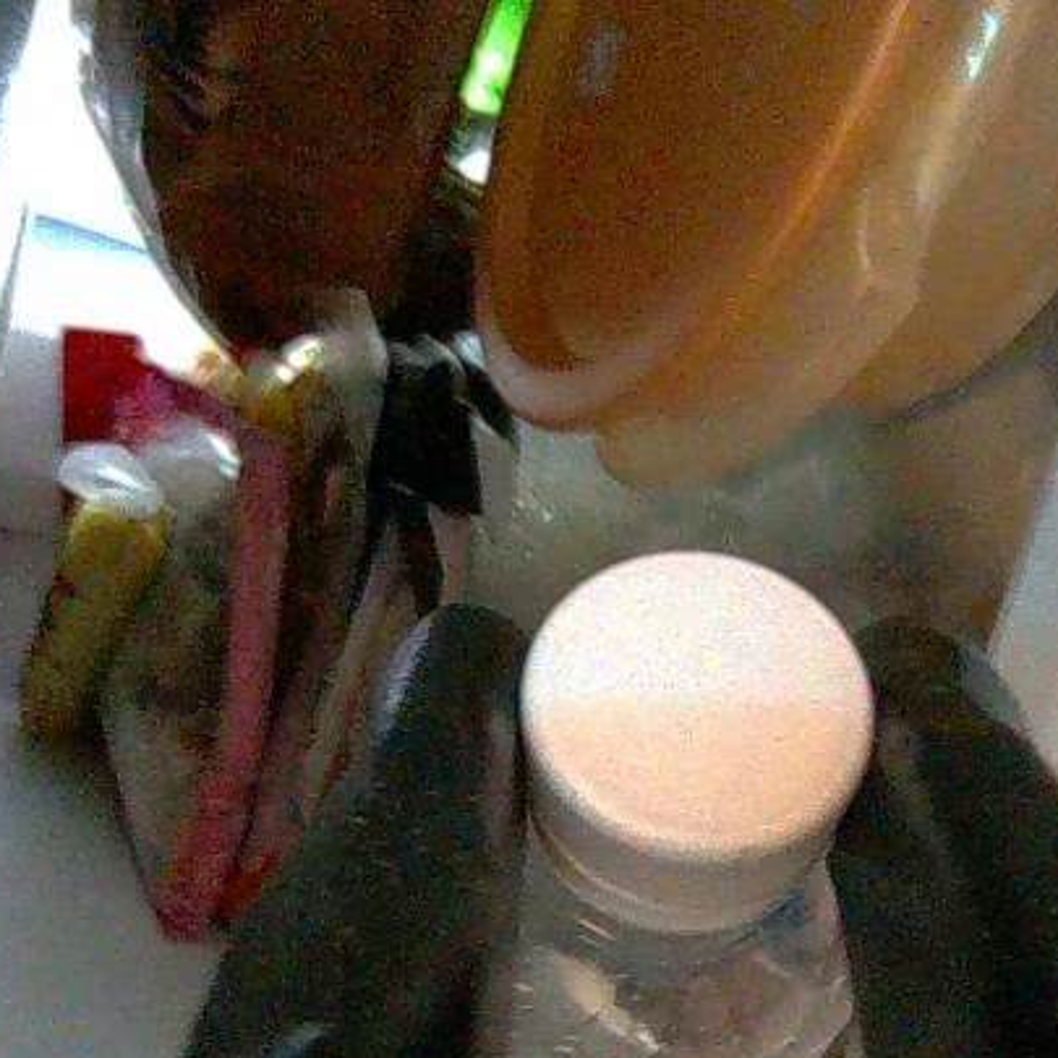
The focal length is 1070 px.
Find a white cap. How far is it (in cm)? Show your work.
Position in the image: (696, 704)
Edge pixels: (697, 552), (697, 928)
Size in pixels = 928 - 552 = 376 px
Real size ≈ 3.2 cm
Depth = focal length × real size / size in pixels = 1070 × 3.2 / 376 = 9.1 cm
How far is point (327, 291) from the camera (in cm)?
33.6
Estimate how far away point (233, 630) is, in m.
0.319
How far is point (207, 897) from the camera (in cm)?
33.7
